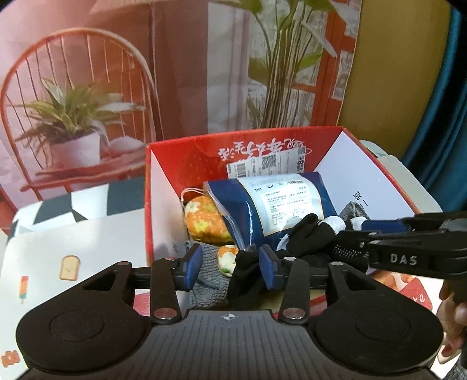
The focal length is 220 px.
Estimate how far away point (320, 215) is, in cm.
25.4
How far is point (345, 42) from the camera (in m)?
0.39
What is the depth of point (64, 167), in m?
0.43
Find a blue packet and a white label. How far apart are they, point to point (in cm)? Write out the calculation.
Blue packet: pixel (258, 209), depth ≈ 24.7 cm
White label: pixel (282, 198), depth ≈ 25.6 cm
Difference across the image ≈ 3.3 cm
Depth difference = 25.6 − 24.7 = 0.9 cm
Straight-line distance = √(difference across the image² + depth difference²) = √(3.3² + 0.9²) = 3.4 cm
